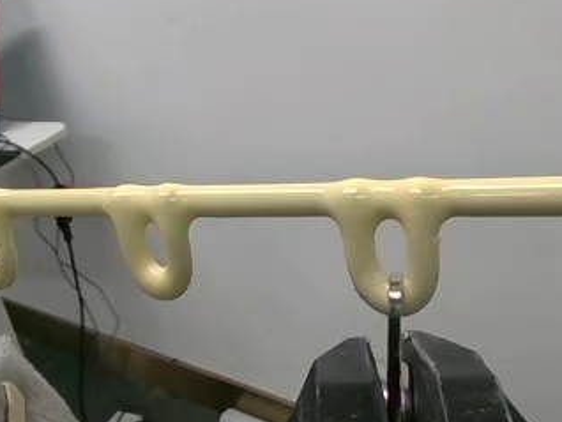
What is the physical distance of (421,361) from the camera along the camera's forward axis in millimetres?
86

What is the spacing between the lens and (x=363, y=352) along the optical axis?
0.087 m

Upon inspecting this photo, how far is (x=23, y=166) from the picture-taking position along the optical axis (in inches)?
45.91

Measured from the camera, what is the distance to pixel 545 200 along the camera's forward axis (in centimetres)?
9.7

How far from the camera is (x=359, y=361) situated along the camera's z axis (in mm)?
85

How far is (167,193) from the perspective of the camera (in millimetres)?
125

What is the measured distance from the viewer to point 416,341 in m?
0.090

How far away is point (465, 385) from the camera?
7.8 centimetres

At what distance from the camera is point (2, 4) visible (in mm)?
1186
